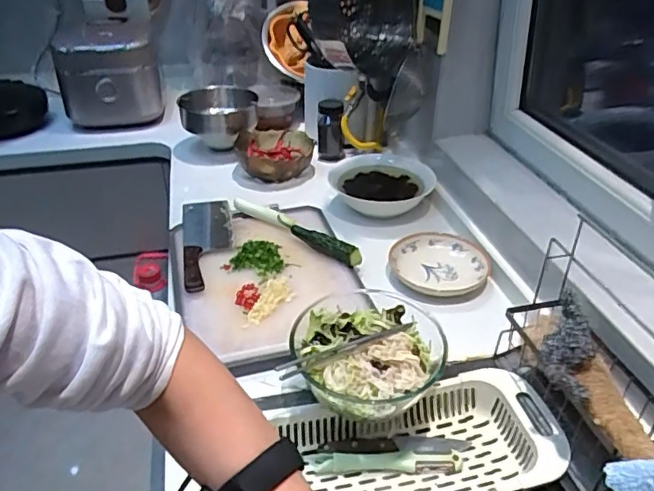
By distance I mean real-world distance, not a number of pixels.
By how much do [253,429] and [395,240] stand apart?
2.546 ft

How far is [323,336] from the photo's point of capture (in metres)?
0.759

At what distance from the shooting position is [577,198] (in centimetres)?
102.3

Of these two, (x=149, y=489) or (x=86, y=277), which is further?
(x=149, y=489)

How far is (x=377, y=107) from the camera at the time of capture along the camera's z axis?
4.585 feet

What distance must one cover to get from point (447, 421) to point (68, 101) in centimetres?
134.2

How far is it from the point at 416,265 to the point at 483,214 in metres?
0.196

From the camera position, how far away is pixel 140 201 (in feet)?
5.345

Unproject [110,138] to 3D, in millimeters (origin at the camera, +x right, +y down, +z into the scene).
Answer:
(-629, -312, 1583)

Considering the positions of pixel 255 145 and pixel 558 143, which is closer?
pixel 558 143

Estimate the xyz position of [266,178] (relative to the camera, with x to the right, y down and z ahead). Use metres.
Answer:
(-0.146, -0.162, 1.321)

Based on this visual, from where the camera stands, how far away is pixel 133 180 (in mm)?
1615

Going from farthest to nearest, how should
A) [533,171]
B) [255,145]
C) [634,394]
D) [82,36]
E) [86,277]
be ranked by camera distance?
[82,36] → [255,145] → [533,171] → [634,394] → [86,277]

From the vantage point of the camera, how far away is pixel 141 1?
5.706 ft

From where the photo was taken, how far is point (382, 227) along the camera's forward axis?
1.156 meters

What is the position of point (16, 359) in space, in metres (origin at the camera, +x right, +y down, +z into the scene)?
(-0.161, 0.059, 0.282)

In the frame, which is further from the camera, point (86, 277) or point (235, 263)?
point (235, 263)

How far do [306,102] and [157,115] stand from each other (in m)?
0.443

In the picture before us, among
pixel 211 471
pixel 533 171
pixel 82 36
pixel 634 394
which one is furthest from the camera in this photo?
pixel 82 36

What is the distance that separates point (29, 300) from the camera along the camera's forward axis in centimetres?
28.1

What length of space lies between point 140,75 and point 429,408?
125.4cm

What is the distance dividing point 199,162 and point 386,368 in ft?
3.190

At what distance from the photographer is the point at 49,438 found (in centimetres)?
146.8
